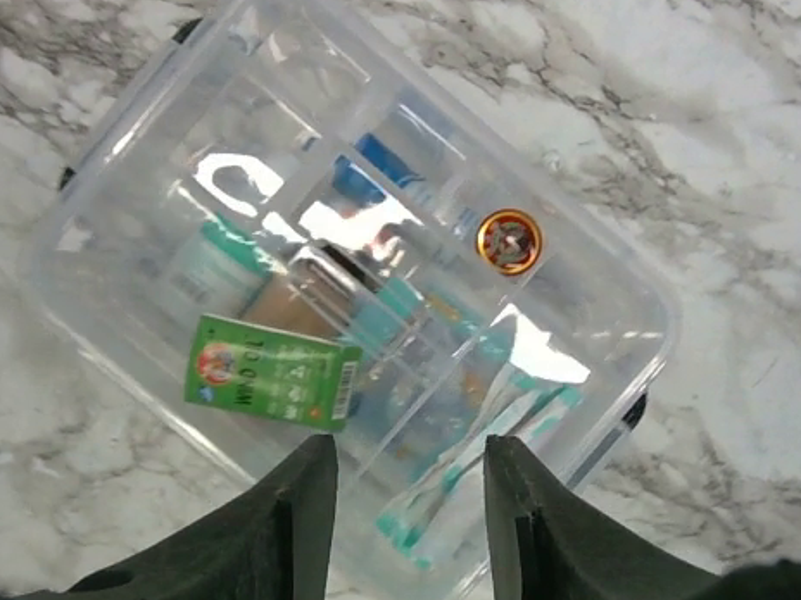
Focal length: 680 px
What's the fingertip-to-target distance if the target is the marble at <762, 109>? 329 millimetres.
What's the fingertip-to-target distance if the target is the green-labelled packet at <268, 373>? 116 millimetres.
